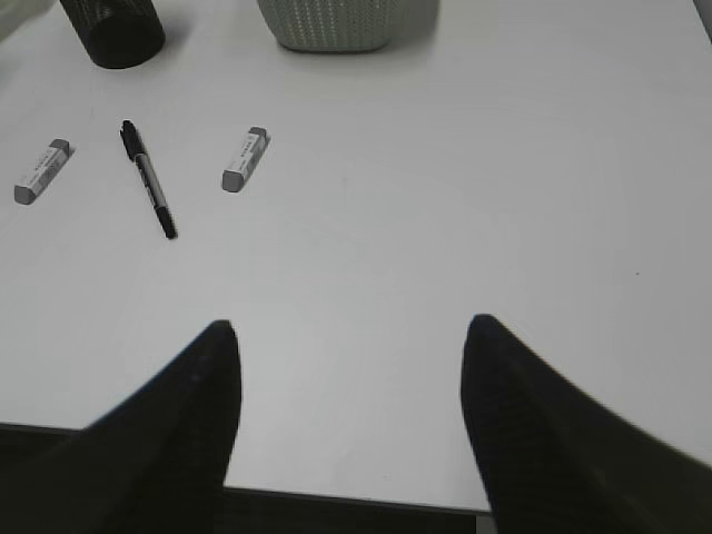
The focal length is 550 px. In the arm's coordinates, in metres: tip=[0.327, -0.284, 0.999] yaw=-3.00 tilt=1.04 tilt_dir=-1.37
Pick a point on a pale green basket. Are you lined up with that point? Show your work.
Pale green basket: at (305, 25)
Where the gripper would land if lowered vertically: (389, 524)
Offset right in the picture ~ -0.053 m
Offset up in the picture ~ 0.400 m
Picture right, in the arm's axes = (cos(yaw), sin(yaw)) = (cos(-3.00), sin(-3.00)) = (-0.990, -0.141)
Picture up, in the arm's axes = (-sin(yaw), cos(yaw)) = (0.141, -0.990)
Move = offset right * picture right + offset up * picture up = -0.053 * (-0.990, -0.141) + 0.400 * (0.141, -0.990) = (0.109, -0.389) m
Goal = tip + move = (0.327, -0.284) + (0.109, -0.389) = (0.436, -0.673) m
Length of the move = sqrt(0.109**2 + (-0.389)**2) = 0.404 m
Lined up (within 0.02 m)? 0.404 >= 0.02, so no
